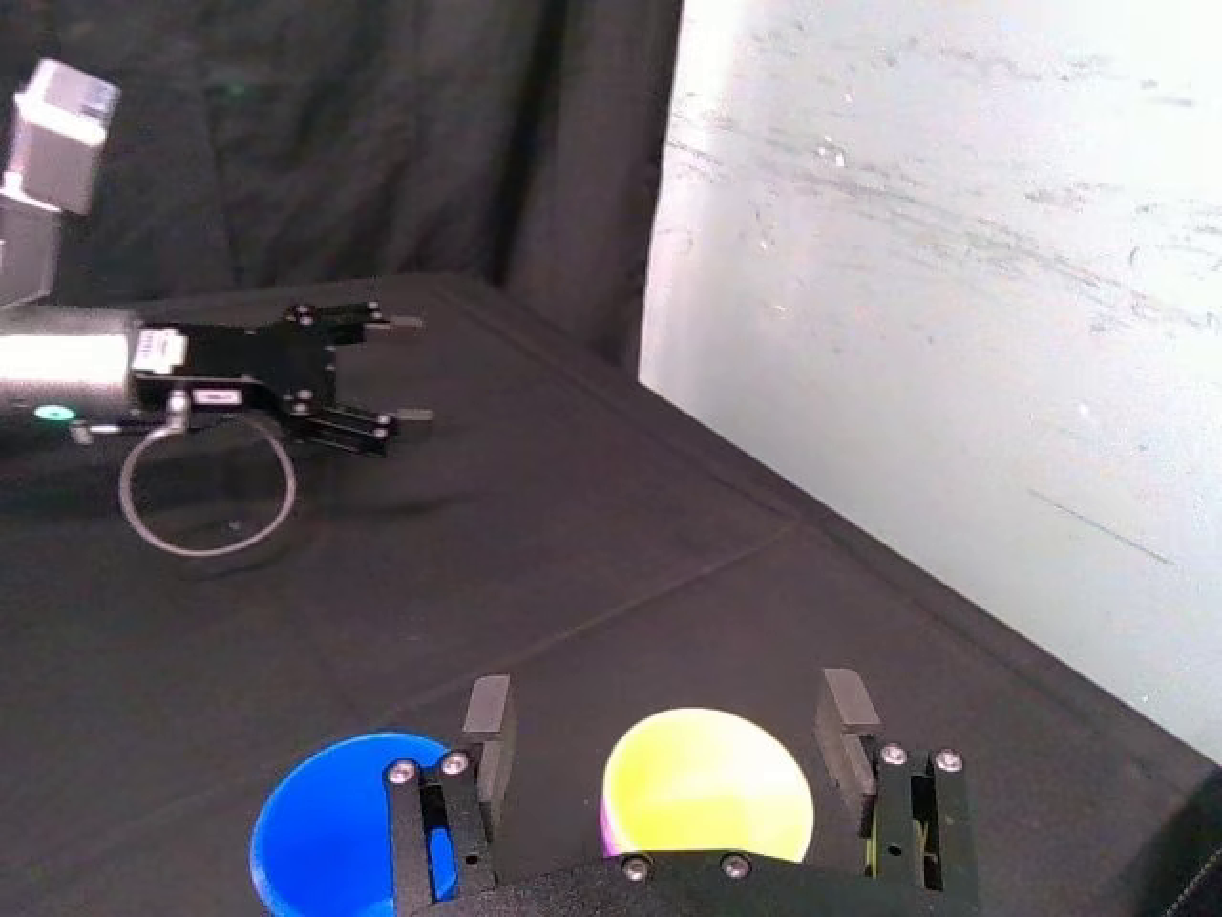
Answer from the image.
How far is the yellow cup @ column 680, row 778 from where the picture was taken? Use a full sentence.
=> Seen from the camera, the yellow cup @ column 680, row 778 lies at a depth of 27.4 cm.
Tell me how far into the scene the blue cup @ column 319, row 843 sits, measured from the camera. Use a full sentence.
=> Along the camera's viewing axis, the blue cup @ column 319, row 843 is 24.4 cm out.
